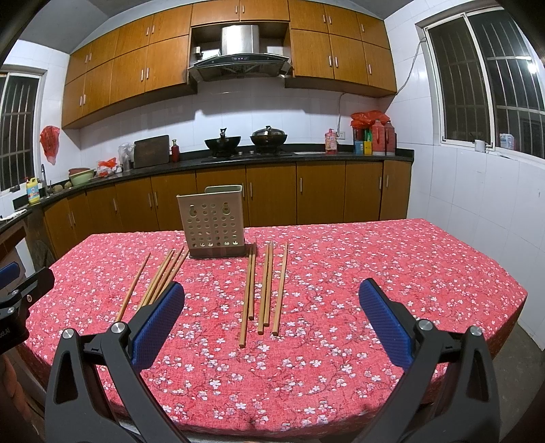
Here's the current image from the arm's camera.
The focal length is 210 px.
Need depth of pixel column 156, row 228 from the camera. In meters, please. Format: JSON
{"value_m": 1.551}
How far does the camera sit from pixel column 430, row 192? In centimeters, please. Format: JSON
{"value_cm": 144.7}
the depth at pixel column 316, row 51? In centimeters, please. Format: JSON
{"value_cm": 139.8}
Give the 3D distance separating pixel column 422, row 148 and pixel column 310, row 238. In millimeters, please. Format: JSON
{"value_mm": 1731}
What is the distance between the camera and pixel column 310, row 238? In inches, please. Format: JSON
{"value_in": 20.5}
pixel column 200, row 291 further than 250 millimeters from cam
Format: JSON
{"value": true}
